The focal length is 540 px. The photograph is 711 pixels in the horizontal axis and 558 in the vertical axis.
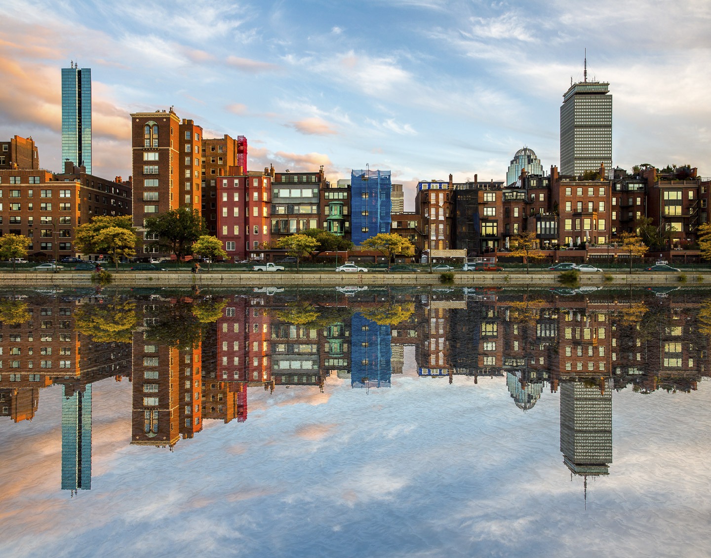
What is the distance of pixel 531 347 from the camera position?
2297 cm

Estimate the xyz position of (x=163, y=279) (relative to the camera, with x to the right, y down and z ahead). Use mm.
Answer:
(-28411, 36, 79750)

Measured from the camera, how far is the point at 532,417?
13.5m

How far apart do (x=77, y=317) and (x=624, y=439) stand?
31.8m

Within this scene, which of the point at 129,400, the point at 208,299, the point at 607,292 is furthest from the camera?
the point at 607,292

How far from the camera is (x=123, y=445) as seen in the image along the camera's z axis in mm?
11422

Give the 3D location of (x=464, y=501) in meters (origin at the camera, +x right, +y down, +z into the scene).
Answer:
(1.76, 3.58, 8.66)

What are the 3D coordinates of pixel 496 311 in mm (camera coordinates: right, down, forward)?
(10105, 2346, 38562)

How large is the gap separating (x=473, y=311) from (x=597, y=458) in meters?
28.2

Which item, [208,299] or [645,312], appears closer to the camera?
[645,312]

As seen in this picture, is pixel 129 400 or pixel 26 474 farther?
pixel 129 400

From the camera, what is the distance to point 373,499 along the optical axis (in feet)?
28.5

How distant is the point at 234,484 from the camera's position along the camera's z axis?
9.23 meters

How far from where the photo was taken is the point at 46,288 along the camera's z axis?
6838cm

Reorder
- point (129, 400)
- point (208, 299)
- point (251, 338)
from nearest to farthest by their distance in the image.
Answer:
1. point (129, 400)
2. point (251, 338)
3. point (208, 299)

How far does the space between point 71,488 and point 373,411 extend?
7095 millimetres

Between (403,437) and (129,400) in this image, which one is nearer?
(403,437)

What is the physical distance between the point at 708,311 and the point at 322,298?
31450 mm

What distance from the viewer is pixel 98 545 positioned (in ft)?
24.2

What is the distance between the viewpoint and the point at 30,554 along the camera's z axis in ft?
23.5

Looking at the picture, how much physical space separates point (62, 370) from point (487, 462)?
14.8 m

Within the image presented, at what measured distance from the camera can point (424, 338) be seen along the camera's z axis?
25.7 meters

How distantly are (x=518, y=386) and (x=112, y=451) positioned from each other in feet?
36.8
